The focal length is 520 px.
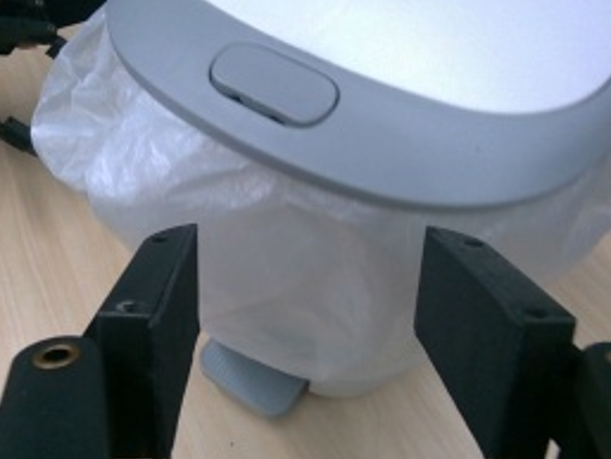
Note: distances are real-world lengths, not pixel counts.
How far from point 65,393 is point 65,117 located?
14.4 cm

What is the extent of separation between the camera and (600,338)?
40.0cm

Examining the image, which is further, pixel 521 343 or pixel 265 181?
pixel 265 181

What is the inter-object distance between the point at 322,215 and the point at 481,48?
7.5cm

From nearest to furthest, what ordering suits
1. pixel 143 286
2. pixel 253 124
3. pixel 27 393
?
pixel 27 393 < pixel 143 286 < pixel 253 124

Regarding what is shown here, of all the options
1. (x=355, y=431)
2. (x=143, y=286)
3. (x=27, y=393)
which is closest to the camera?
(x=27, y=393)

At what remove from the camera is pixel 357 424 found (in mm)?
347

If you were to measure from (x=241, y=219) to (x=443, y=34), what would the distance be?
0.09m

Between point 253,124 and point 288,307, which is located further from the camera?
point 288,307

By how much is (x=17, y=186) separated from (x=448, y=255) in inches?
16.72

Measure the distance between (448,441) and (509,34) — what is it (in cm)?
26.8

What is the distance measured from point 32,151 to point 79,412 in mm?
374

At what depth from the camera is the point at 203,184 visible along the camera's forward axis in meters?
0.15

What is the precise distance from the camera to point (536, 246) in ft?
0.57

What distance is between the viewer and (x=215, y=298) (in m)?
0.19

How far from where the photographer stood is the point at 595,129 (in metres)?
0.16

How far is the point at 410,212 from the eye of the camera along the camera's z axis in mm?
149

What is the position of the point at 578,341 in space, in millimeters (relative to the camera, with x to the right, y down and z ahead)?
(198, 82, 396)

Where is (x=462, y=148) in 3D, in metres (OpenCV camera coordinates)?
(0.043, -0.022, 0.148)

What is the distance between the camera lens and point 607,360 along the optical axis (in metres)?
0.07

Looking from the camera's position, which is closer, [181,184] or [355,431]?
[181,184]

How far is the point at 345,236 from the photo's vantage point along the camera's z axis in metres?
0.16

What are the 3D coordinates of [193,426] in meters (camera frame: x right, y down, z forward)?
(-0.074, 0.130, 0.334)
